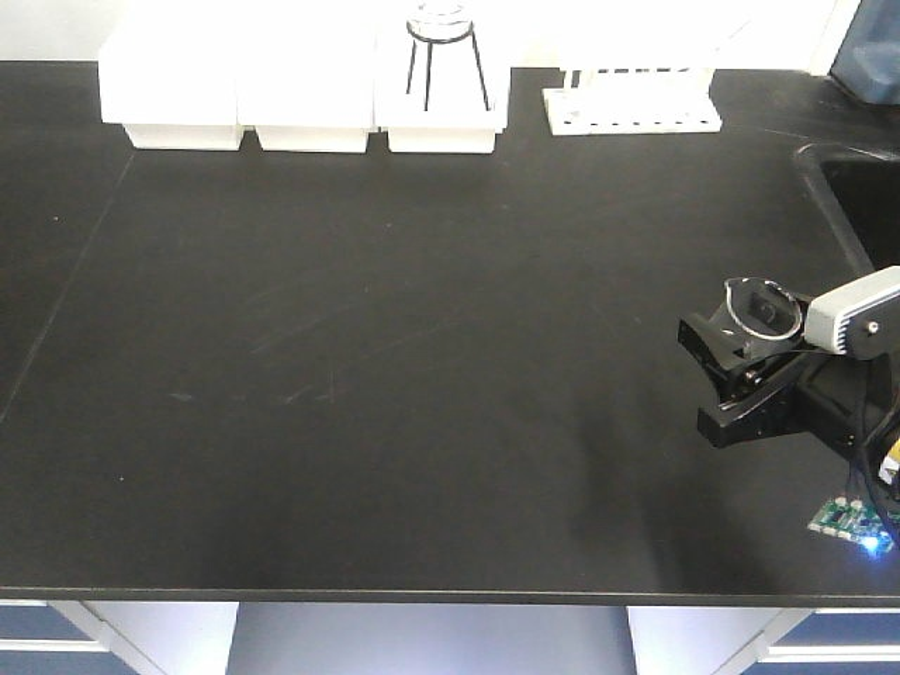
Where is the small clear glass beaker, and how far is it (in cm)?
(764, 314), 48.0 cm
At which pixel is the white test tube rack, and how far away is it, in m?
(591, 100), 0.892 m
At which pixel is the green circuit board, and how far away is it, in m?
(841, 516), 0.380 m
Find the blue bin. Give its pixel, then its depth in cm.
(868, 61), 92.7 cm
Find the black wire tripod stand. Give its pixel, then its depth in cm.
(476, 47), 96.9 cm
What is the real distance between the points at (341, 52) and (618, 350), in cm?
59.6
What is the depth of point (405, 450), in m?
0.593
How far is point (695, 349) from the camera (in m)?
0.464
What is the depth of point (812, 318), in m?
0.347
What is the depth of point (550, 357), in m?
0.653
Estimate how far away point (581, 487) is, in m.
0.571
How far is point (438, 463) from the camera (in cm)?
58.5
